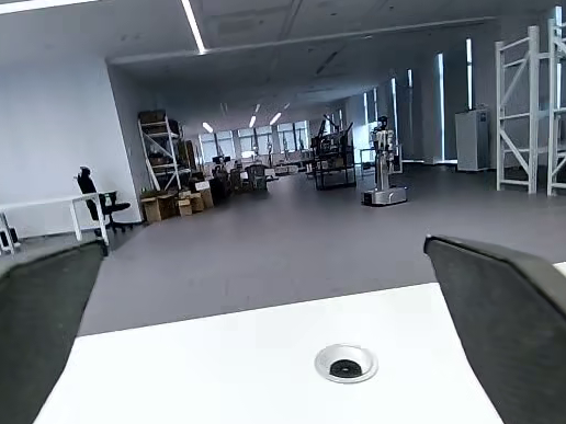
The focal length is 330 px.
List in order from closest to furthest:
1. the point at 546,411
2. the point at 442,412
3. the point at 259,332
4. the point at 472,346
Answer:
the point at 546,411 < the point at 472,346 < the point at 442,412 < the point at 259,332

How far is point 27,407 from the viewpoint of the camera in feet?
0.210

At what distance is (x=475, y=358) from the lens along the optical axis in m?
0.073

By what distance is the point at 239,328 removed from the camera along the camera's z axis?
0.446 metres

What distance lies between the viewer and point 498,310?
0.065m

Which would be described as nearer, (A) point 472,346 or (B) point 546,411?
(B) point 546,411

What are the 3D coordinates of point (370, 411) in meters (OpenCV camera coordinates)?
(0.075, 0.171, 0.271)

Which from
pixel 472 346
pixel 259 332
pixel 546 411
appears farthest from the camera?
pixel 259 332

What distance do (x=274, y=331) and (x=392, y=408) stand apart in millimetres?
186

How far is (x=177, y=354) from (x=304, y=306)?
0.614 feet

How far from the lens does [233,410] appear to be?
29.5cm

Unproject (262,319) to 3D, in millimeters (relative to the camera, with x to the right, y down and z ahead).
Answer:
(-29, 153, 459)

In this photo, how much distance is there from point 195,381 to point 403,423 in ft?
0.695

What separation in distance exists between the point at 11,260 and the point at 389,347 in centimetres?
36.9

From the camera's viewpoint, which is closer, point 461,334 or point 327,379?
point 461,334

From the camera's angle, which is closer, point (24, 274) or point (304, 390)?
point (24, 274)

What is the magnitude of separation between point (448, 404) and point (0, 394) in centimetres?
31.1

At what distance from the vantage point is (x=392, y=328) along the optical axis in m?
0.400

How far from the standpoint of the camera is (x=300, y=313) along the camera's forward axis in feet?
1.522

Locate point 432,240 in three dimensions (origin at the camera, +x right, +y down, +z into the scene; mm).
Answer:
(42, 8, 93)

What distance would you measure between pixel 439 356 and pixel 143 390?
31.6 centimetres

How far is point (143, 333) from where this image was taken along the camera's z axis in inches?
18.38

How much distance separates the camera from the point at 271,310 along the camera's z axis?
19.02 inches
